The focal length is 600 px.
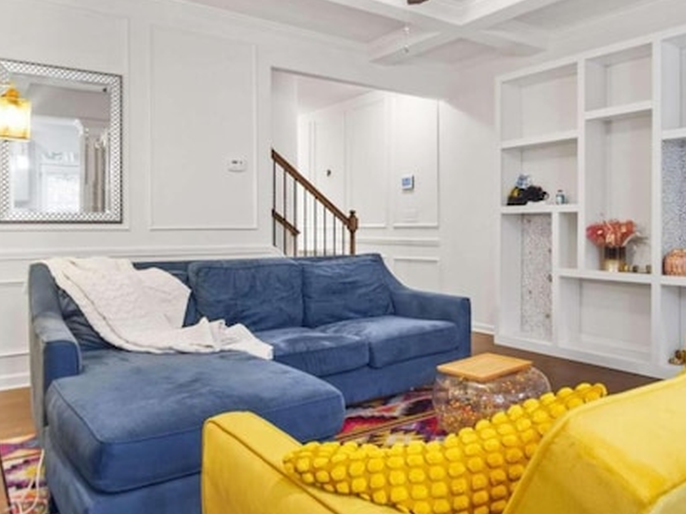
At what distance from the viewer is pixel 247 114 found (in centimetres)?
472

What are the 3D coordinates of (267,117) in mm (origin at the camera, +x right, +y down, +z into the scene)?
(-592, -1119, 4818)

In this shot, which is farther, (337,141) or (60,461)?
(337,141)

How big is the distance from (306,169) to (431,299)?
4.65m

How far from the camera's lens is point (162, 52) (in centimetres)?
436

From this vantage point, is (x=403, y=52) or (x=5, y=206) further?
(x=403, y=52)

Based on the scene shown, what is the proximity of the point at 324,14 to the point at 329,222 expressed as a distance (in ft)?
10.7

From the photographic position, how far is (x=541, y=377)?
2756mm

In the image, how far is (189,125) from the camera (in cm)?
447

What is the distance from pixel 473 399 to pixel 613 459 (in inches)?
84.7

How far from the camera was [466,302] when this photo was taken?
3810 mm

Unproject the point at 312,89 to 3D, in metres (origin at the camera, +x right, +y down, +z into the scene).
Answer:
(-0.34, -1.95, 6.94)

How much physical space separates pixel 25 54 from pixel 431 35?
9.47 ft

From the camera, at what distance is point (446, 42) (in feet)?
16.5

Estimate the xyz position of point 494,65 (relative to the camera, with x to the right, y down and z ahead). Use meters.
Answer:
(1.45, -1.82, 5.53)

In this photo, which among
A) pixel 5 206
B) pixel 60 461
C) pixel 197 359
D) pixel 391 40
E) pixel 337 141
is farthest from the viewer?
pixel 337 141

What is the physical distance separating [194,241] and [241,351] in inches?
74.0

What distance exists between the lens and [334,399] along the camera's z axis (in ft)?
7.39

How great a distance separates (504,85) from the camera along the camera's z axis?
5.02 metres

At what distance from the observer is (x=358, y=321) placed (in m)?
3.75

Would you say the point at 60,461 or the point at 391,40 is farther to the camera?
the point at 391,40

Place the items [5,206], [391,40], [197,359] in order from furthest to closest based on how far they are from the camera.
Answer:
[391,40] > [5,206] > [197,359]

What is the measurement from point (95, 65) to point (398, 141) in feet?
10.9
